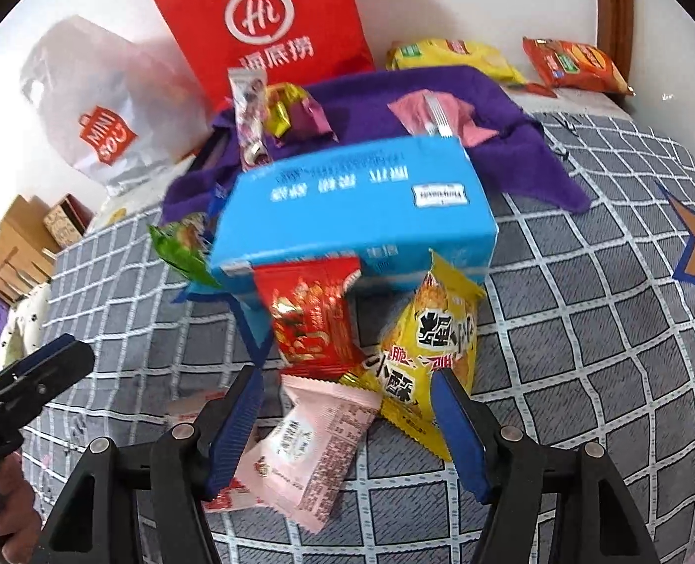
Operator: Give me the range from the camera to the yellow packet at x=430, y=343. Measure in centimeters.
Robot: Depth: 11.6 cm.
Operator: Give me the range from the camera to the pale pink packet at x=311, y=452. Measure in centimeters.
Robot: Depth: 12.4 cm.
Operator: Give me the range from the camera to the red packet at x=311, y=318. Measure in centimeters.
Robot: Depth: 14.8 cm.
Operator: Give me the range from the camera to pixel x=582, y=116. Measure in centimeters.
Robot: Depth: 23.5 cm.
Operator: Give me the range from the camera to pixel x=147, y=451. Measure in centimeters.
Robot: Depth: 6.3 cm.
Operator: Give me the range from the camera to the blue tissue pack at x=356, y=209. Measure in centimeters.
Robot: Depth: 14.9 cm.
